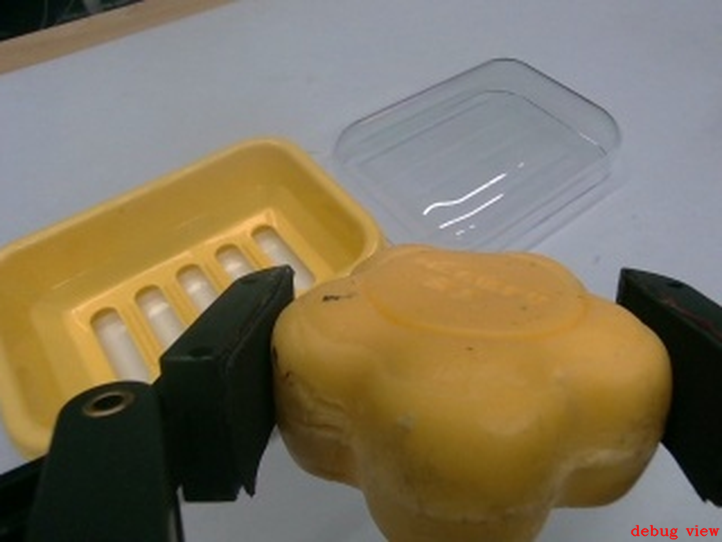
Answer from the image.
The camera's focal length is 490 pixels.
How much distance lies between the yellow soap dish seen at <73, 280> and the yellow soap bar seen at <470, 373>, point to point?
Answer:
186 mm
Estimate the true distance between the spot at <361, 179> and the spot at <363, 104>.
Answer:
64 mm
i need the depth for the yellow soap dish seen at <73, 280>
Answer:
200 mm
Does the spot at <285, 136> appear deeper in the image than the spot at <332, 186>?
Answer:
yes
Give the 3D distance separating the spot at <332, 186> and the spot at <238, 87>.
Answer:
147 mm
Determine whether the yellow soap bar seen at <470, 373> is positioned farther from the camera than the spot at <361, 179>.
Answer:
no
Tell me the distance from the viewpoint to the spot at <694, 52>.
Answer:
309 mm
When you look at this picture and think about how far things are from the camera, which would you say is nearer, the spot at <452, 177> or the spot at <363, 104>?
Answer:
the spot at <452, 177>
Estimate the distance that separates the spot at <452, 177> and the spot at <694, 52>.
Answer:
213 mm
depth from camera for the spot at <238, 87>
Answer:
304 mm
